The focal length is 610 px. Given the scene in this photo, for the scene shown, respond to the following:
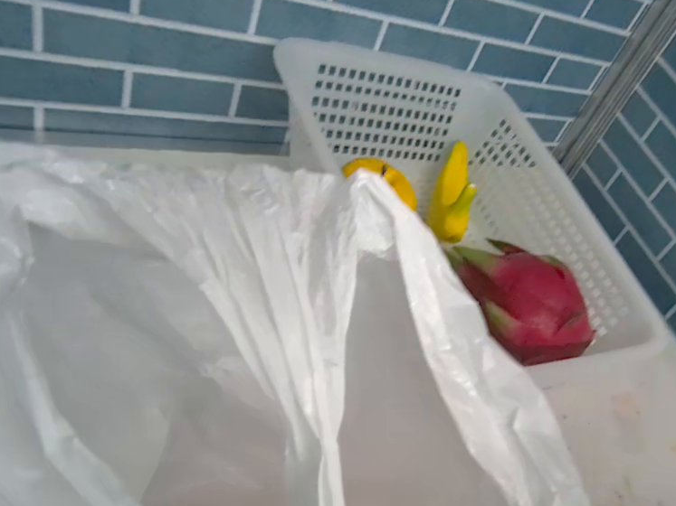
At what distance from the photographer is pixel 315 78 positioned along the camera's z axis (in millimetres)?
591

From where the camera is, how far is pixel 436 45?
661mm

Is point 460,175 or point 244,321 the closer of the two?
point 244,321

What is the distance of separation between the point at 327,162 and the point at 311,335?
0.33 m

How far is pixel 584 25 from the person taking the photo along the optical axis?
2.350 ft

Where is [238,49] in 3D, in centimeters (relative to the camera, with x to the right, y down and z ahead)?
(-8.0, -16.1, 58.5)

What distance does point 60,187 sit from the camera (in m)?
0.18

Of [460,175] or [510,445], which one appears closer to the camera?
[510,445]

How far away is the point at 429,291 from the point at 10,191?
0.396 ft

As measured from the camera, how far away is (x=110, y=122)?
593 millimetres

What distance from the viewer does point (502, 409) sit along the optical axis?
0.762ft

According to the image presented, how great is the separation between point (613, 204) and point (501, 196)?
0.888 ft

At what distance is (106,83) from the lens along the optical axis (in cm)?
56.6

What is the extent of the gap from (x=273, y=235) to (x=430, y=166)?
0.54 metres

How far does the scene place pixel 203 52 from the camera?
0.58m

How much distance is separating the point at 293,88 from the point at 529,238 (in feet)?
0.88

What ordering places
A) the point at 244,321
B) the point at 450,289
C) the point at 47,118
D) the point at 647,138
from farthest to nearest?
the point at 647,138, the point at 47,118, the point at 450,289, the point at 244,321

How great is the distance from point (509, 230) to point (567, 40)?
25.1 cm

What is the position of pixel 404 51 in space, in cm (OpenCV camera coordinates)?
(7.4, -18.8, 65.0)

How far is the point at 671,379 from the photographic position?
615mm

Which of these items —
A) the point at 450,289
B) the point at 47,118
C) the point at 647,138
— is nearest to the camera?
the point at 450,289

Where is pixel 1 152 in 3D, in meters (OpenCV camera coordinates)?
(-0.084, -0.023, 0.181)
